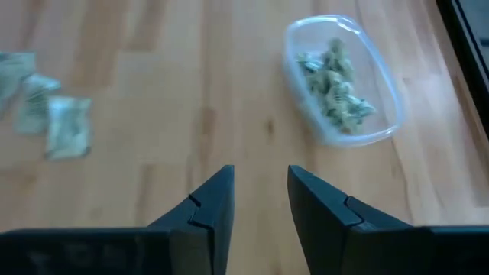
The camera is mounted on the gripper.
Question: Say how far the tool tip is from the loose sachets at (53, 114).
Answer: roughly 23.0 cm

